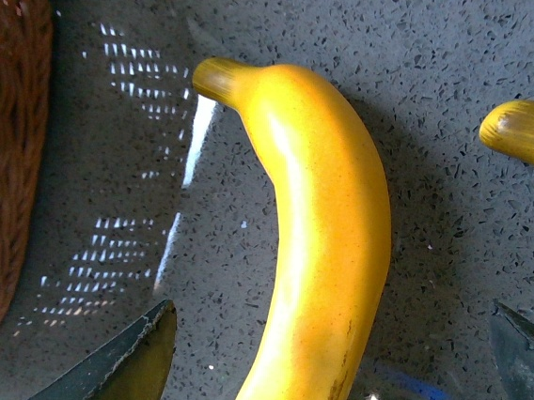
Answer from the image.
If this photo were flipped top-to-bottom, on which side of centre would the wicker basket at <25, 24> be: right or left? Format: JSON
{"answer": "left"}

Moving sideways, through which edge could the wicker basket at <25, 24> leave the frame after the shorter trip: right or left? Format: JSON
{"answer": "left"}

